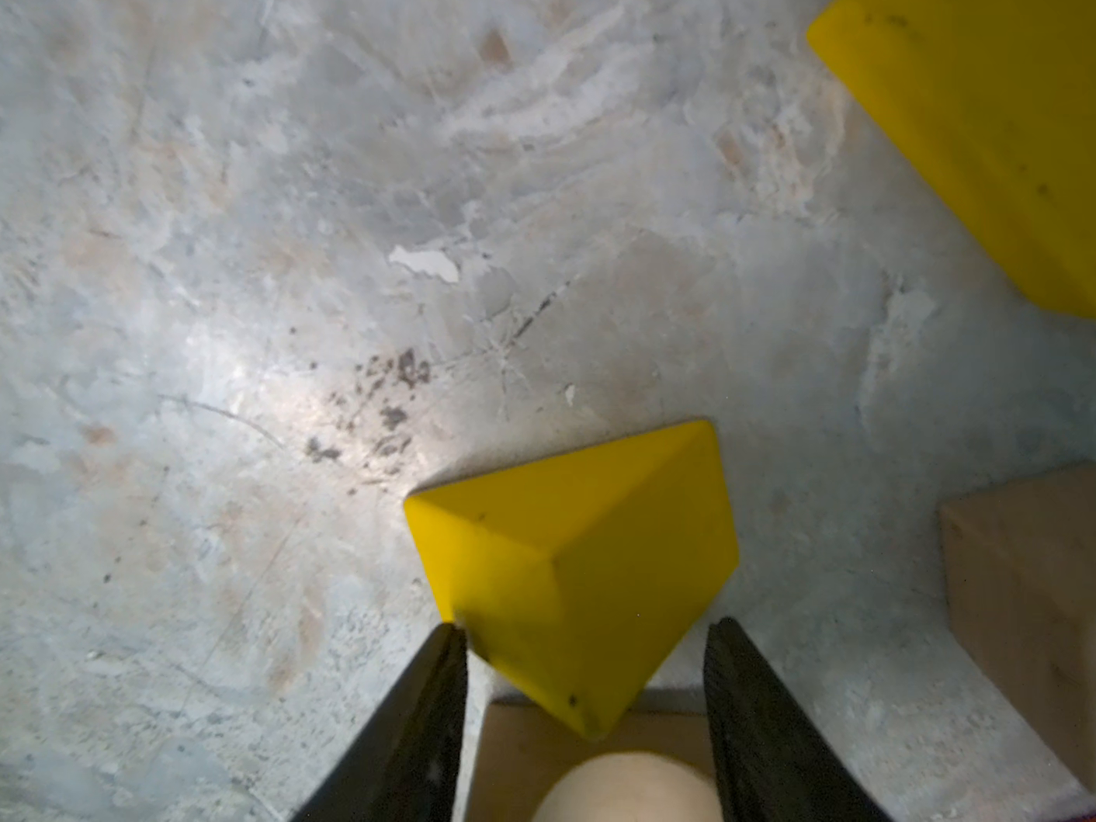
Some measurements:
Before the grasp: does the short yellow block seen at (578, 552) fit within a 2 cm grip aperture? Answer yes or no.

no

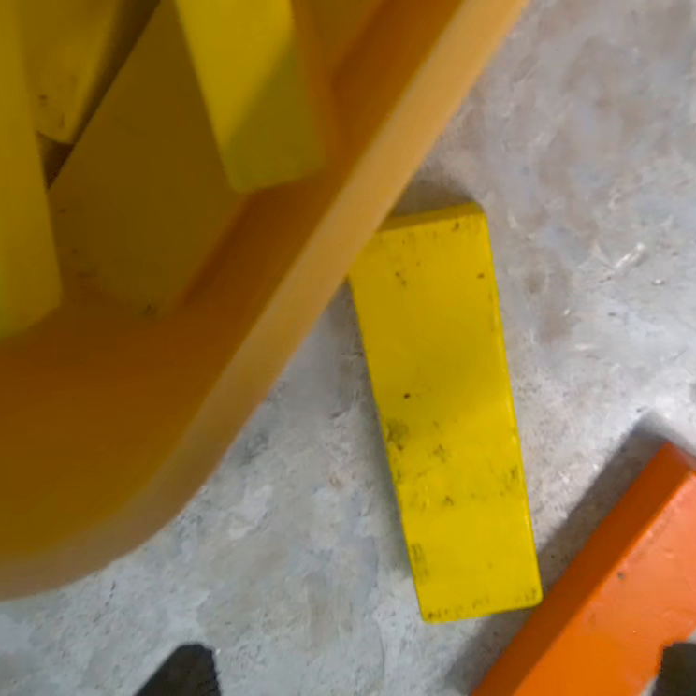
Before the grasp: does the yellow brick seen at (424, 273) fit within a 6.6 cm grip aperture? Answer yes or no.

yes

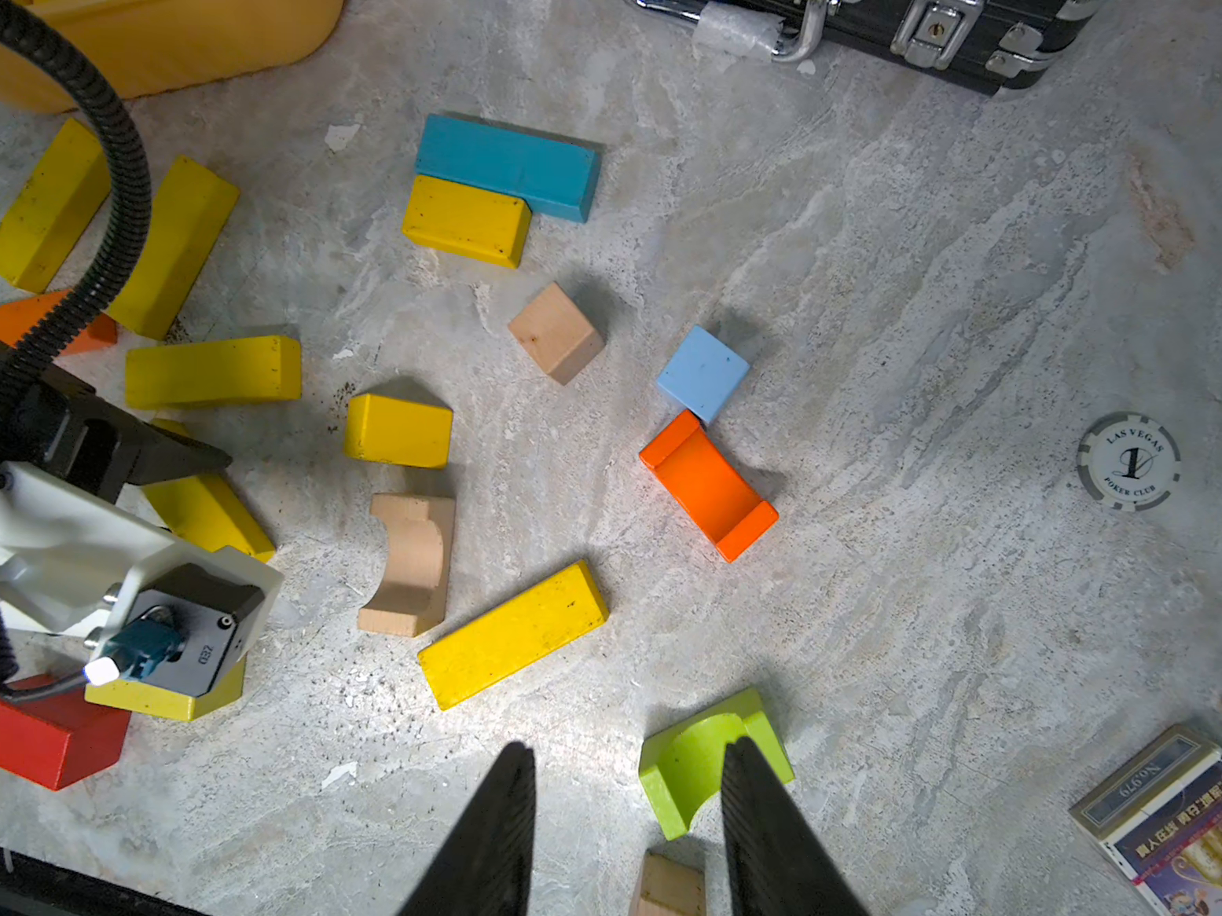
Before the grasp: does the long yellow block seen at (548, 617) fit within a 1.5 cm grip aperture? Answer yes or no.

no

